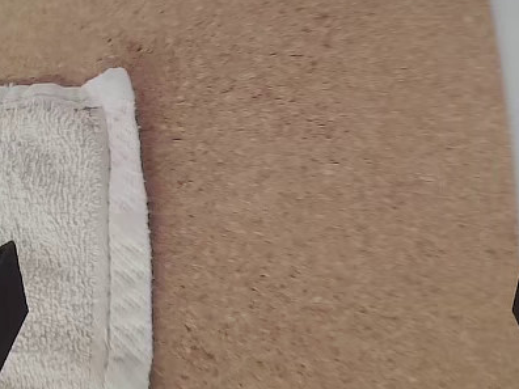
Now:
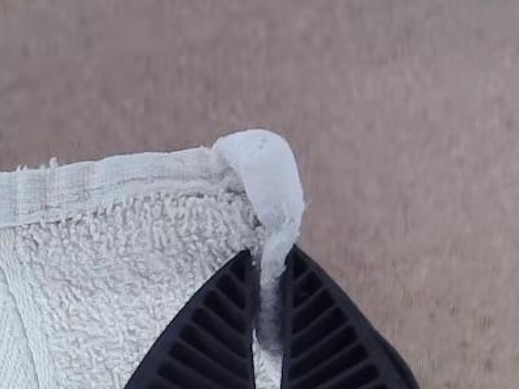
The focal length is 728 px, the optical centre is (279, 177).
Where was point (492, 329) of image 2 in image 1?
[327, 23]
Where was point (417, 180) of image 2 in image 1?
out of view
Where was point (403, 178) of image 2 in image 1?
out of view
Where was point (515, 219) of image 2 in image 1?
out of view
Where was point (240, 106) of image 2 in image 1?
out of view
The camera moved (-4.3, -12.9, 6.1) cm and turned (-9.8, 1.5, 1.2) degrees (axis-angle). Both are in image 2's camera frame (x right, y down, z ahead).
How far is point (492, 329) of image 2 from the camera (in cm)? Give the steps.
In image 1: (327, 23)
Lens distortion: too large to triangulate
Depth by eye ≈ 16.5 cm
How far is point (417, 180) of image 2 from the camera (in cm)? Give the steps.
In image 1: out of view, so can't triangulate
Depth by eye ≈ 17.0 cm
